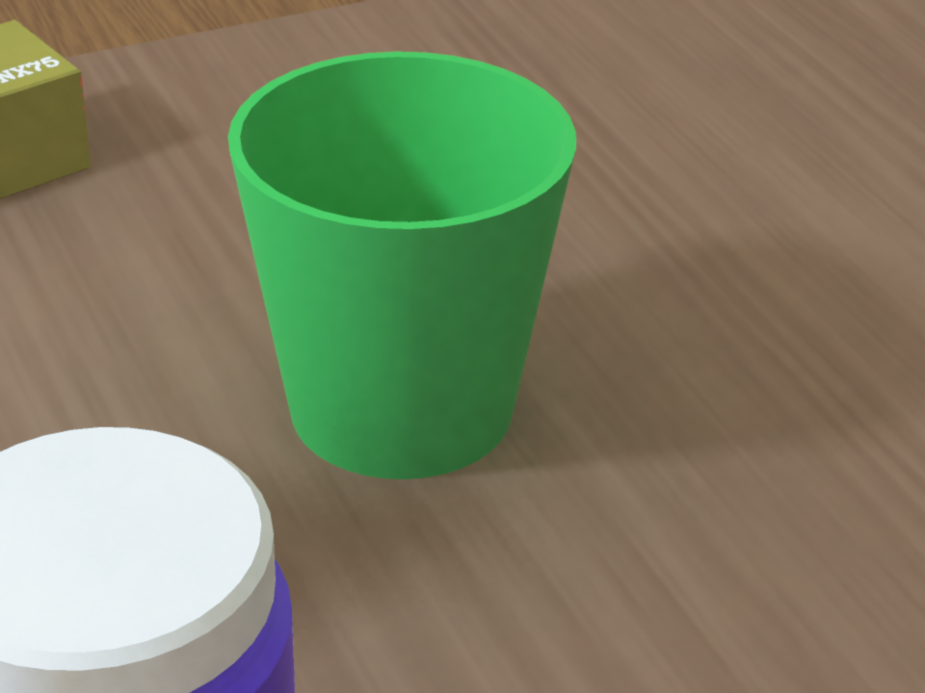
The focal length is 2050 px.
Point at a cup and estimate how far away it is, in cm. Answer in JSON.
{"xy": [398, 297], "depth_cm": 49.9}
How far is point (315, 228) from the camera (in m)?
0.489
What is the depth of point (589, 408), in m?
0.572
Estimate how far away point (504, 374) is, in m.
0.536
